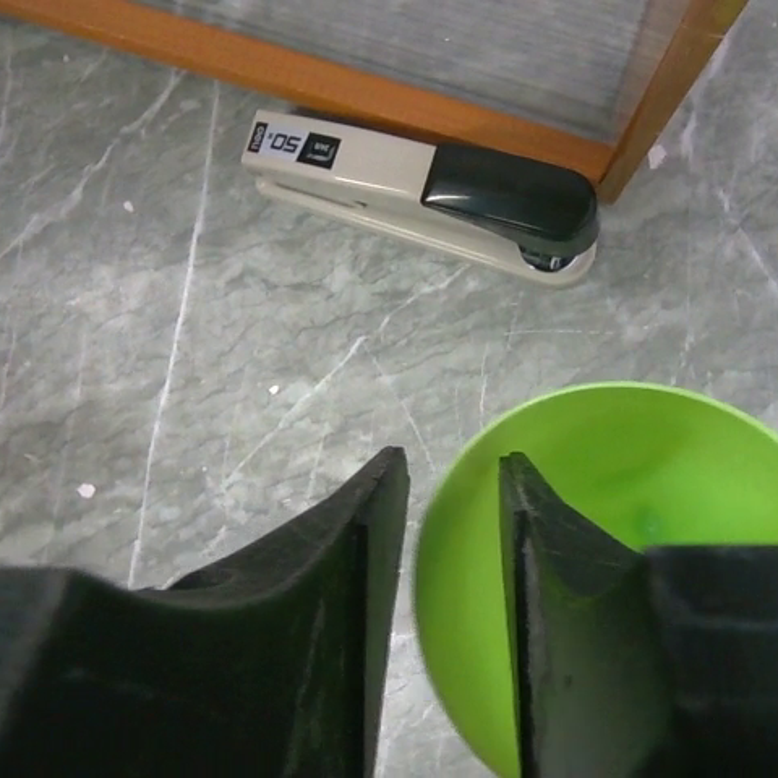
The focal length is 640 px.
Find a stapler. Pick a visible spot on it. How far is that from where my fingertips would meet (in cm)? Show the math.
Where the fingertips would meet: at (464, 456), depth ≈ 14.9 cm
Stapler: at (514, 214), depth ≈ 23.1 cm
Forward = object depth - fingertip depth = 23.1 - 14.9 = 8.2 cm
Right of the fingertips ≈ 1.7 cm
Down from the fingertips ≈ -7.8 cm
Distance = √(forward² + right² + down²) = √(8.2² + 1.7² + (-7.8)²) = 11.4 cm
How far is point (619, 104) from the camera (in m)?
0.287
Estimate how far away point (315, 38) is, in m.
0.288
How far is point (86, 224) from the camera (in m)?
0.289
